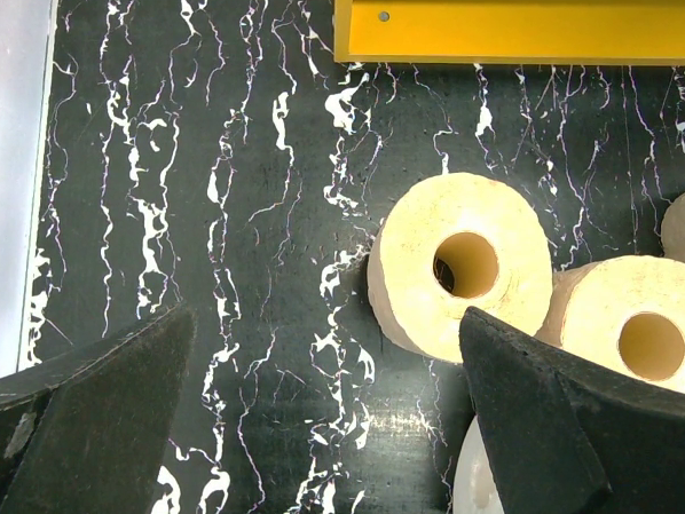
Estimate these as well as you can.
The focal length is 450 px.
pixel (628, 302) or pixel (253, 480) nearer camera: Pixel (628, 302)
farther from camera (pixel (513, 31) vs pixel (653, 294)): Pixel (513, 31)
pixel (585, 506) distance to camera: 3.0 inches
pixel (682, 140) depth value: 15.6 inches
